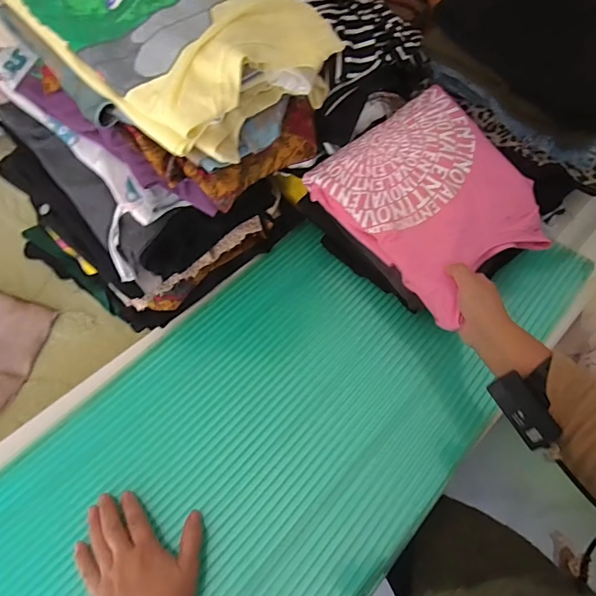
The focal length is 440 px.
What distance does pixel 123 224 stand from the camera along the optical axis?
577mm

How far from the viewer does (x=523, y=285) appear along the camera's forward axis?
25.33 inches

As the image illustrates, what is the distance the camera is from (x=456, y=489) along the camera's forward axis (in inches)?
41.74

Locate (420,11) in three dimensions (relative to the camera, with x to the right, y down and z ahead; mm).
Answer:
(204, -475, 681)

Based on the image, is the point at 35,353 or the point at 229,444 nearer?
the point at 229,444

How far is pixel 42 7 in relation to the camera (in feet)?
1.600

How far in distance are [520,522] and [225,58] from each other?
1.078m

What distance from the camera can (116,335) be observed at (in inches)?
28.50

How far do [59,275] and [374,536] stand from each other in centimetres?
63.4

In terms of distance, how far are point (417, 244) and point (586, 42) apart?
41.6 cm

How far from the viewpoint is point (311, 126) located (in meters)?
0.571

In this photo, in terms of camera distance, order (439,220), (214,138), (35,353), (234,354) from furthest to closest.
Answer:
(35,353) > (234,354) > (439,220) > (214,138)

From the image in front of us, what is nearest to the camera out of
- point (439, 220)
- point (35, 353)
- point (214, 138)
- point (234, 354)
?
point (214, 138)

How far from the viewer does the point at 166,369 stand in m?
0.639

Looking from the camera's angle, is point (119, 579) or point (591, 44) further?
point (591, 44)

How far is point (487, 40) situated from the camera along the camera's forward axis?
2.374ft

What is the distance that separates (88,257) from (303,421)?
37.2cm

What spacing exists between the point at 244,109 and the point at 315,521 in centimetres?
47.2

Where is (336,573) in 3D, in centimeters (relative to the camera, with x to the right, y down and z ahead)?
(4.4, 29.5, 48.1)

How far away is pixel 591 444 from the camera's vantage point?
0.365 meters

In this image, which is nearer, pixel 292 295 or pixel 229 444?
pixel 229 444

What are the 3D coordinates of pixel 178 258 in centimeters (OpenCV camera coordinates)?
(-15.7, -5.4, 61.0)

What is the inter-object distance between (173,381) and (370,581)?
0.351m
